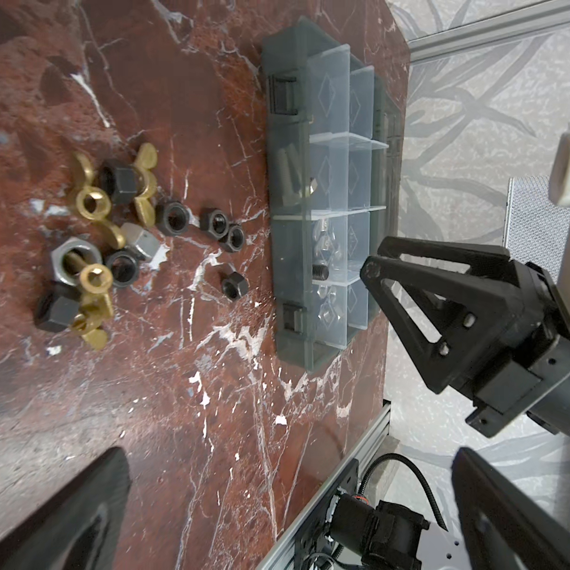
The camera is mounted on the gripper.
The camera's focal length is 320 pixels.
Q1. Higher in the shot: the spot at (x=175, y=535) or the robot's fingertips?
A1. the robot's fingertips

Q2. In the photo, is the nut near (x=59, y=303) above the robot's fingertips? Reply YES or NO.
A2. YES

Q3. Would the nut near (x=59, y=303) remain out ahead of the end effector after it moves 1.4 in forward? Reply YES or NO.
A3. YES

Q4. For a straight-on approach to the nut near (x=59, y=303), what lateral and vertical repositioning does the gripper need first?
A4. 4.5 in left, then 0.3 in up

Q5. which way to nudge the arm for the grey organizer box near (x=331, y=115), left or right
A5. right

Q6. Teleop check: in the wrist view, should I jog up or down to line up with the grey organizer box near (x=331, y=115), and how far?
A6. 3.3 in up

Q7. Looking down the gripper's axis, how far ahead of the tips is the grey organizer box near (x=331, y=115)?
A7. around 11.6 in

